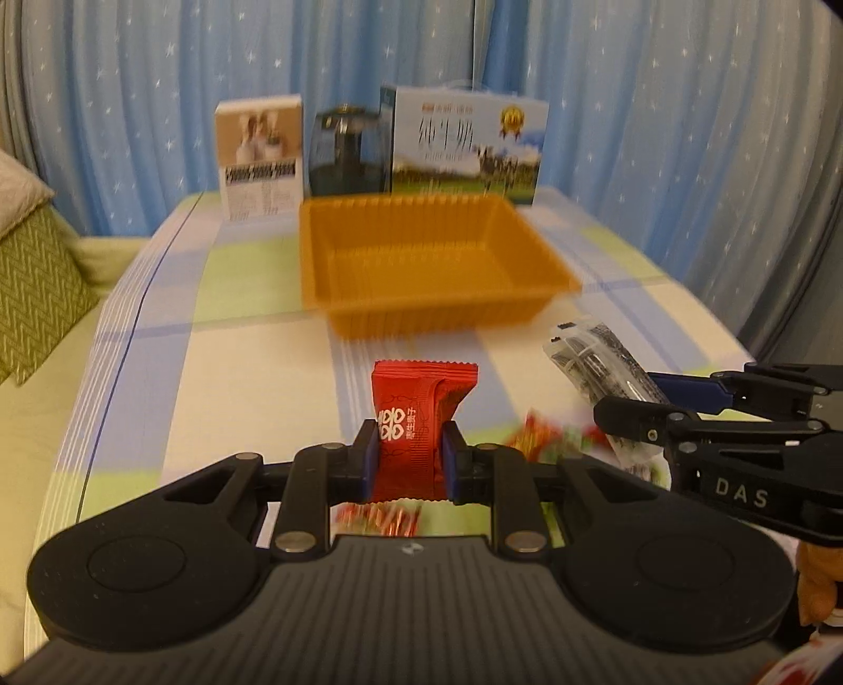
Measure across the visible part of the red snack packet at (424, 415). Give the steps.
Real span ≈ 5.5 cm
Endpoints: (423, 500), (425, 360)
Apparent span = √((425 − 423)² + (500 − 360)²) = 140 px
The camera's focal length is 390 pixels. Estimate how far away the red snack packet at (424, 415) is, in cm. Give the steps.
Distance from the camera = focal length × real span ÷ apparent span = 390 × 5.5 ÷ 140 = 15.3 cm
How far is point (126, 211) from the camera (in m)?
0.944
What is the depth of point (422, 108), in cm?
54.0
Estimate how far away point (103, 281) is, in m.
0.919
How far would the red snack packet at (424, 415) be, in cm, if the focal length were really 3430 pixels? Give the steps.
Distance from the camera = focal length × real span ÷ apparent span = 3430 × 5.5 ÷ 140 = 134.8 cm
